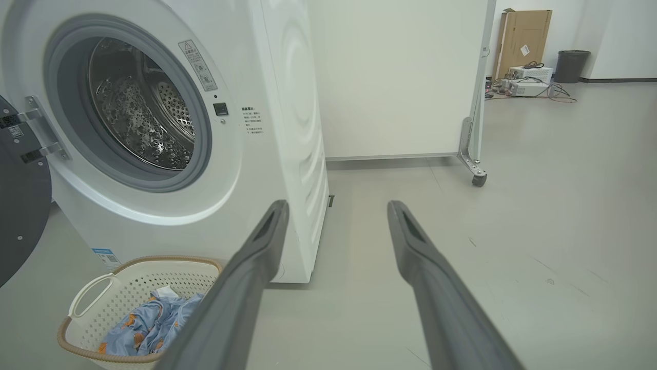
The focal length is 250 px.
the spot at pixel (152, 198) depth ... 56.0cm.
the spot at pixel (159, 290) depth ... 62.2cm.
depth reading for the spot at pixel (545, 67) ... 244.5cm.
the spot at pixel (268, 132) vs the spot at pixel (370, 169) closest ... The spot at pixel (268, 132).
depth at the spot at pixel (327, 129) ... 107.8cm.
the spot at pixel (168, 141) range from camera ... 70.6cm.
the spot at pixel (327, 129) to the spot at pixel (545, 67) straight line ... 282.8cm.
